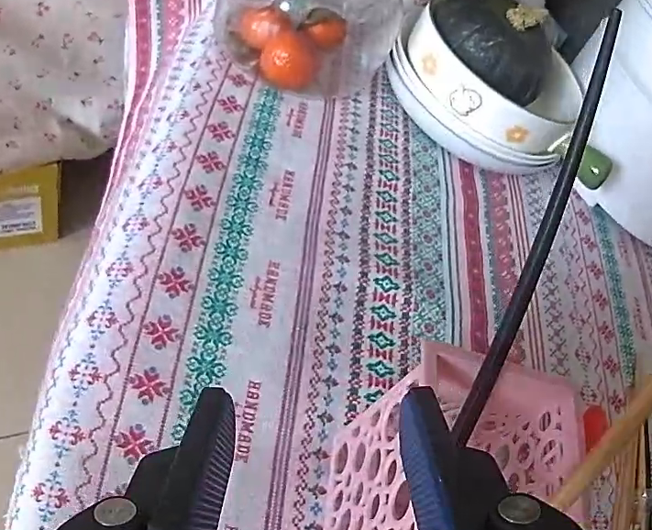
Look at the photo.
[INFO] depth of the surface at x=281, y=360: 28.4 cm
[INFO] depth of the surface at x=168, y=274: 28.6 cm
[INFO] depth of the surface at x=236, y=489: 24.1 cm
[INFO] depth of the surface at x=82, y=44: 49.1 cm
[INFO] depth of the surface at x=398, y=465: 19.6 cm
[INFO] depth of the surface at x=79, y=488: 21.4 cm
